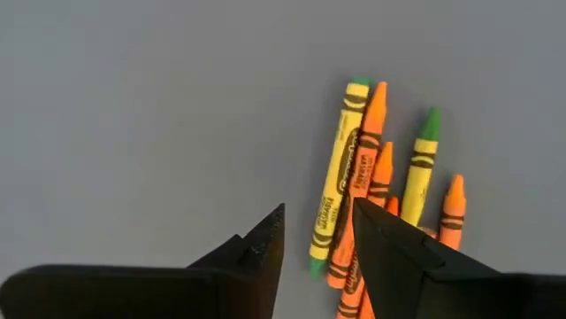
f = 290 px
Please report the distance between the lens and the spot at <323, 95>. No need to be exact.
122 mm
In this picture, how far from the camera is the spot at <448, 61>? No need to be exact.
117 mm
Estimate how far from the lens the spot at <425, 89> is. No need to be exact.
120 mm
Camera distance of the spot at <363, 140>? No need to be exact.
118 mm
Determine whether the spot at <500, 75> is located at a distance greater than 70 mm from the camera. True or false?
True
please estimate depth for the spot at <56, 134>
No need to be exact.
130 mm
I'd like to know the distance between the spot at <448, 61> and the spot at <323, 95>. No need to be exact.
53 mm
